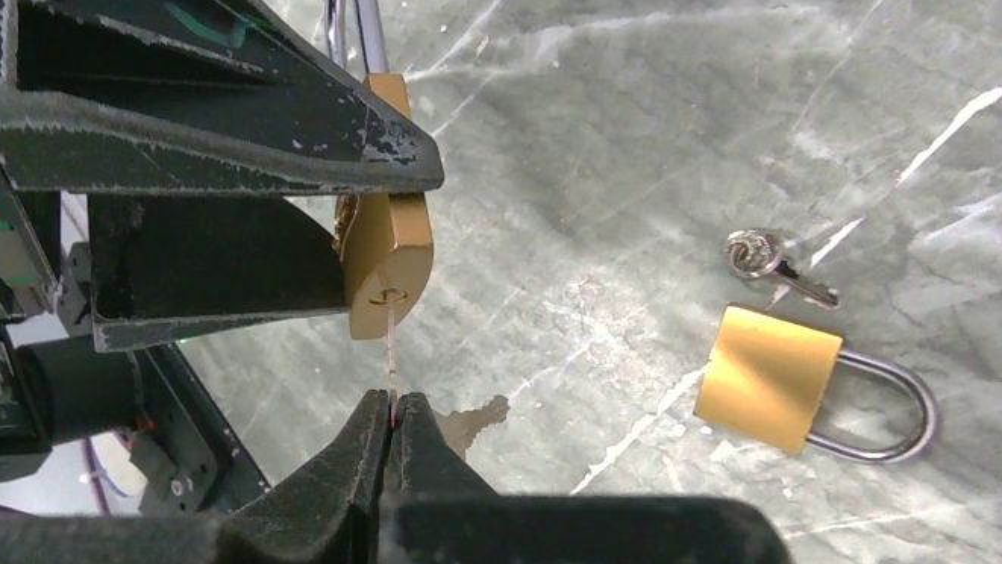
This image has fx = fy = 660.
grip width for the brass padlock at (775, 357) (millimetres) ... 31
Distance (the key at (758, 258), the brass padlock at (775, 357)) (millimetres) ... 30
